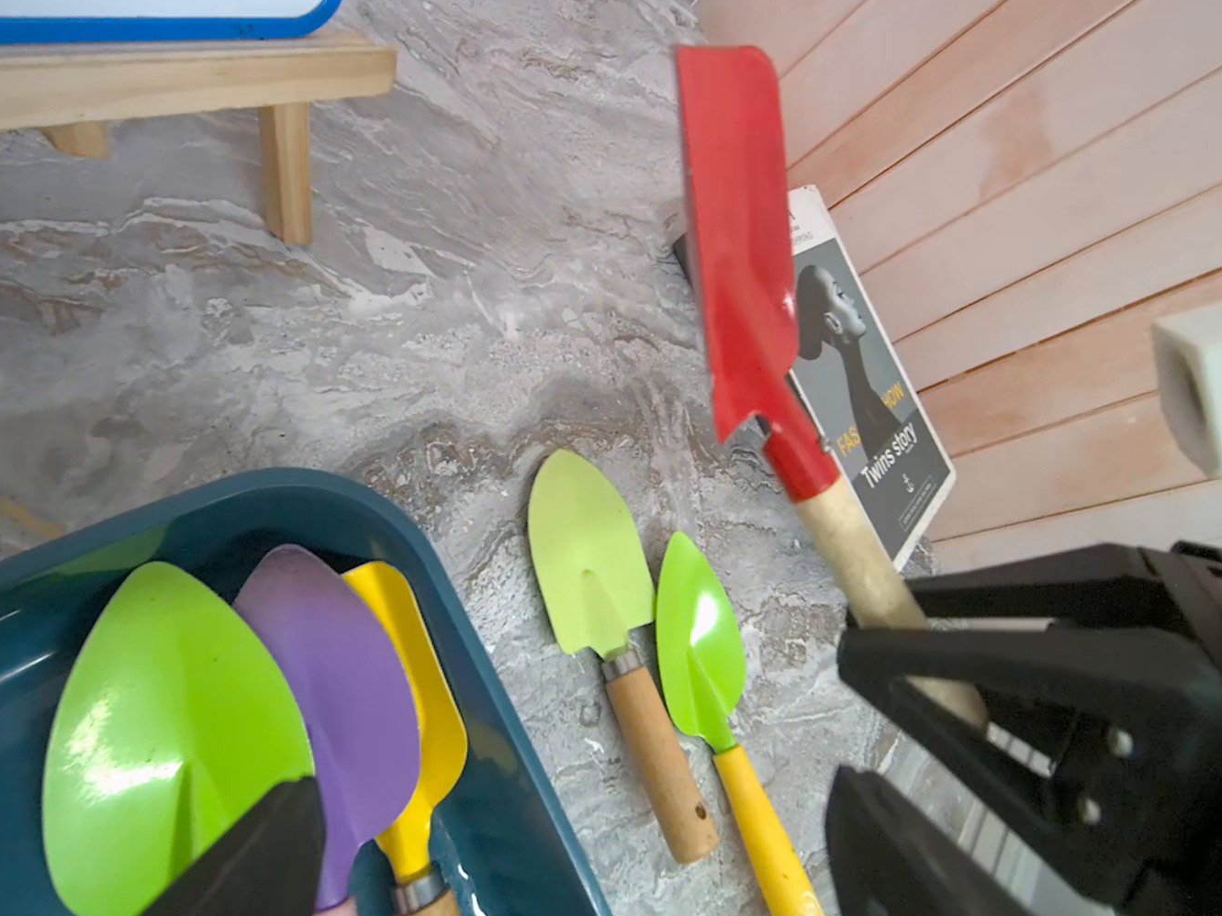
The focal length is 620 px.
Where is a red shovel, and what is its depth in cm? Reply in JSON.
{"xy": [735, 158], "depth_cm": 15.9}
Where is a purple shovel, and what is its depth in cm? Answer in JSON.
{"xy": [313, 621], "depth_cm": 21.0}
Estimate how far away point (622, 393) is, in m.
0.38
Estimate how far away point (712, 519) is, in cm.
39.8
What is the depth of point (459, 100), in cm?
36.4
